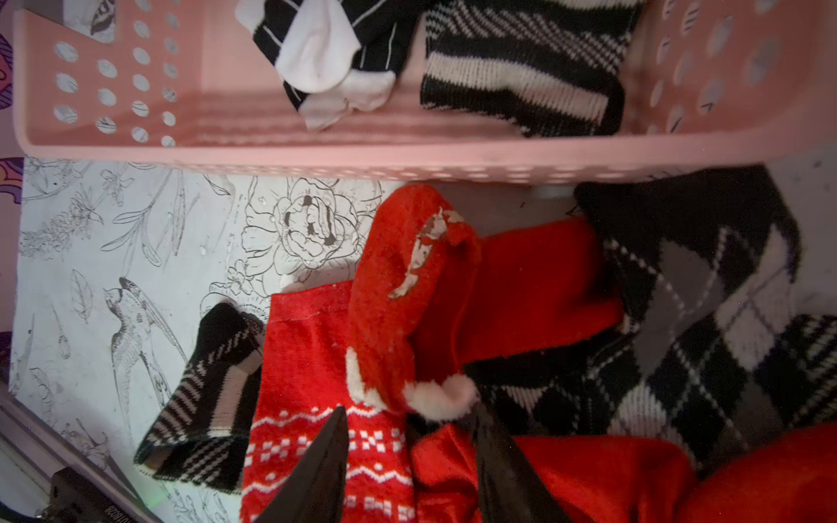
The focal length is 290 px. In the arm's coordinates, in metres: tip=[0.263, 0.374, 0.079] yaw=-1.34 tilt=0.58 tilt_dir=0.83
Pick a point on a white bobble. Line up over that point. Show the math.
White bobble: pixel (440, 398)
Spot straight below the gripper: (456, 356)
Offset right in the image ≈ 0.011 m (measured parallel to the ground, though from here the point appears left of the landing spot)
Offset up in the image ≈ 0.011 m (measured parallel to the ground, though from here the point appears below the landing spot)
Image right, in the arm's axes = (cos(yaw), sin(yaw)) = (cos(-1.34), sin(-1.34)) = (0.229, -0.973)
Image up, in the arm's axes = (-sin(yaw), cos(yaw)) = (0.973, 0.229)
Move = offset right × image right + offset up × image up = 0.011 × (0.229, -0.973) + 0.011 × (0.973, 0.229) = (0.013, -0.008) m
New position = tip + move = (0.263, 0.374) + (0.013, -0.008) = (0.276, 0.366) m
Distance to move = √(0.013² + (-0.008)²) = 0.015 m
Lined up already (within 0.02 m)? 0.015 < 0.02, so yes
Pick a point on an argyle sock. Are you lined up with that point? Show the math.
Argyle sock: pixel (707, 290)
Spot straight below the gripper: (456, 356)
Offset right in the image ≈ 0.088 m
Offset up in the image ≈ 0.041 m
Image right, in the arm's axes = (cos(yaw), sin(yaw)) = (cos(-1.34), sin(-1.34)) = (0.229, -0.973)
Image up, in the arm's axes = (-sin(yaw), cos(yaw)) = (0.973, 0.229)
Move = offset right × image right + offset up × image up = 0.088 × (0.229, -0.973) + 0.041 × (0.973, 0.229) = (0.060, -0.076) m
New position = tip + move = (0.263, 0.374) + (0.060, -0.076) = (0.323, 0.298) m
Distance to move = √(0.060² + (-0.076)²) = 0.097 m
Lined up (within 0.02 m)? 0.097 ≥ 0.02, so no
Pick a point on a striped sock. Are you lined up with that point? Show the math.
Striped sock: pixel (203, 398)
Spot straight below the gripper: (456, 356)
Offset right in the image ≈ -0.129 m
Offset up in the image ≈ -0.022 m
Image right, in the arm's axes = (cos(yaw), sin(yaw)) = (cos(-1.34), sin(-1.34)) = (0.229, -0.973)
Image up, in the arm's axes = (-sin(yaw), cos(yaw)) = (0.973, 0.229)
Move = offset right × image right + offset up × image up = -0.129 × (0.229, -0.973) + (-0.022) × (0.973, 0.229) = (-0.051, 0.120) m
New position = tip + move = (0.263, 0.374) + (-0.051, 0.120) = (0.212, 0.494) m
Distance to move = √((-0.051)² + 0.120²) = 0.130 m
Lined up (within 0.02 m)? 0.130 ≥ 0.02, so no
